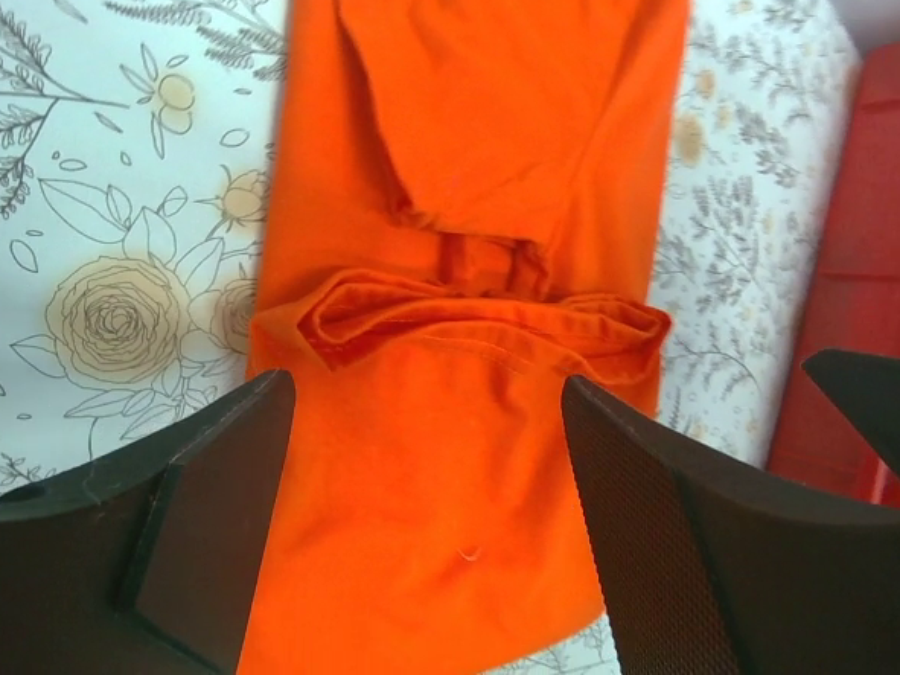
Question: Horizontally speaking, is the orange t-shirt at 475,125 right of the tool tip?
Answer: yes

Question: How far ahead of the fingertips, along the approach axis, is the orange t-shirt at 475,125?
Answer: approximately 125 mm

